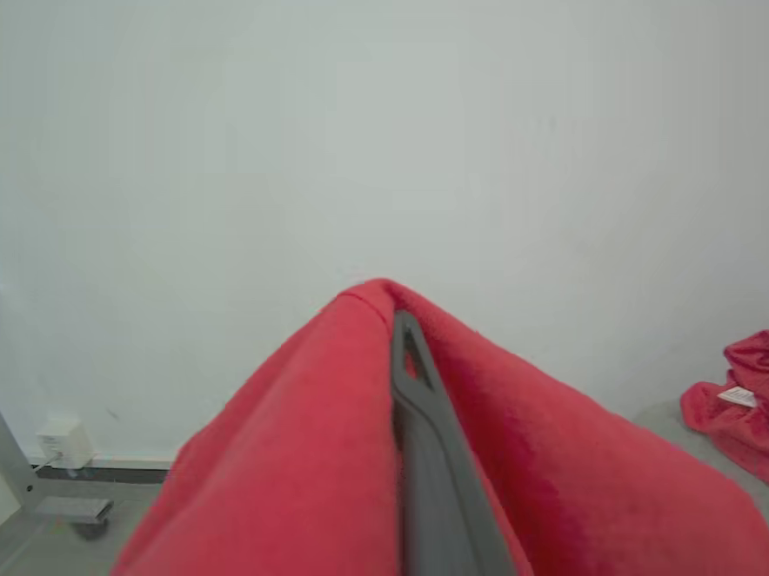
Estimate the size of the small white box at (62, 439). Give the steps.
Actual size ≈ 11.8 cm
Edges: (53, 418), (76, 468)
Apparent size = √((76 - 53)² + (468 - 418)²) = 55 px
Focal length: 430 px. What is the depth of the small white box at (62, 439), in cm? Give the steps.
Depth = focal length · actual size / apparent size = 430 · 11.8 / 55 = 92.3 cm
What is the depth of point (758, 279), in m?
0.54
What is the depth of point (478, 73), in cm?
51.8
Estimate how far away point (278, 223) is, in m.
0.64
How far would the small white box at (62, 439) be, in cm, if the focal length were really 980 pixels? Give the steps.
Depth = focal length · actual size / apparent size = 980 · 11.8 / 55 = 210.3 cm
